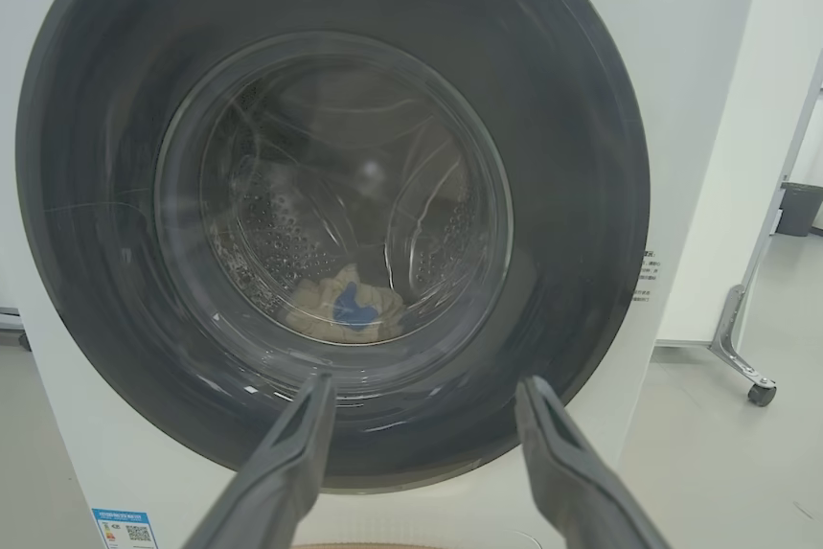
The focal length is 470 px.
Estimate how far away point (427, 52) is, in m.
0.33
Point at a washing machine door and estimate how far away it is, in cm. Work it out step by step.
Location: (100, 275)
Endpoints: (29, 240), (645, 240)
Span in pixels = 645 − 29 = 616 px
Real span ≈ 46.2 cm
Distance = focal length × real span / span in pixels = 470 × 46.2 / 616 = 35.2 cm
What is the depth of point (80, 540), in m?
0.66
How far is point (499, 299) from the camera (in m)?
0.42
